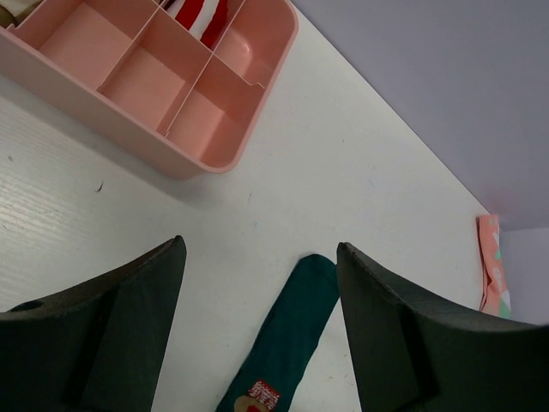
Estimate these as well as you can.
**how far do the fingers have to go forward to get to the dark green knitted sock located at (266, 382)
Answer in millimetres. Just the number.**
6

